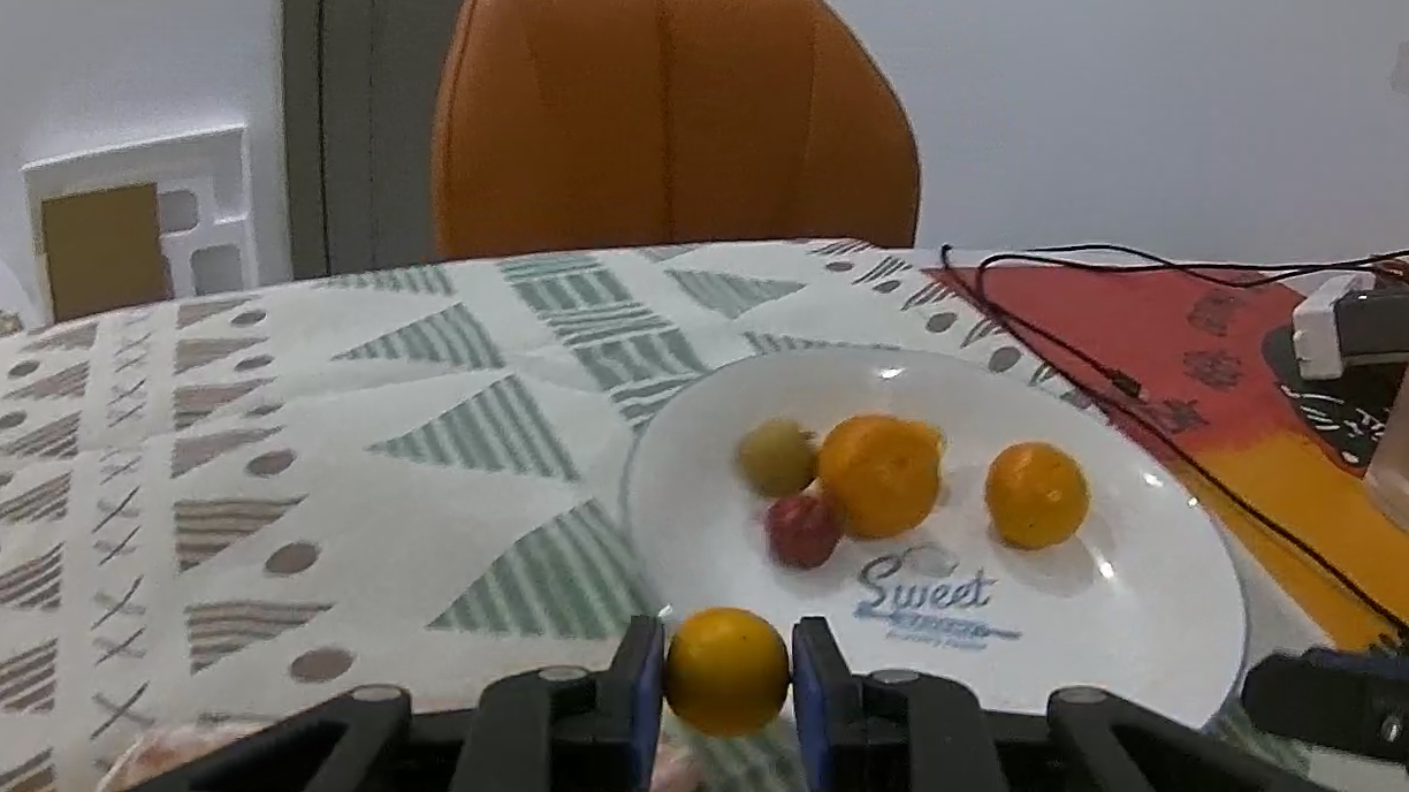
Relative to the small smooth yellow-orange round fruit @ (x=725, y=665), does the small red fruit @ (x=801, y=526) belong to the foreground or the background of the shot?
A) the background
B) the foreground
A)
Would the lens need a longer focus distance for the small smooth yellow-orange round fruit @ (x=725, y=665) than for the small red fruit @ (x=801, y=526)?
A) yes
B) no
B)
